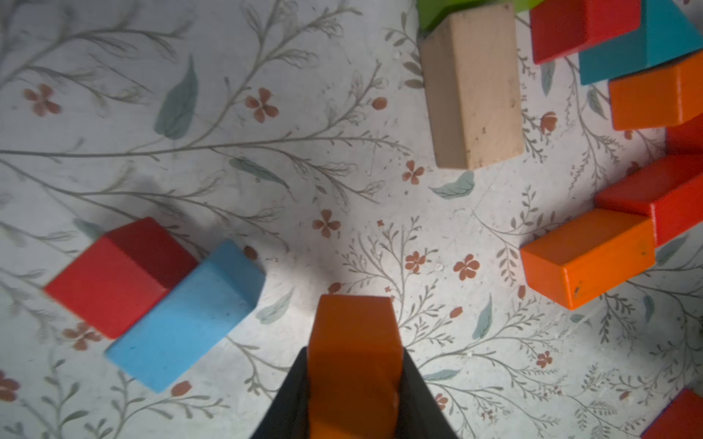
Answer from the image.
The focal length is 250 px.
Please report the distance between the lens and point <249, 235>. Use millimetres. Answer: 127 millimeters
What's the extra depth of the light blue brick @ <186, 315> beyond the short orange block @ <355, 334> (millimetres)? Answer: 25 millimeters
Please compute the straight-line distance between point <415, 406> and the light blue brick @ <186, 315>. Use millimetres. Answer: 93 millimeters
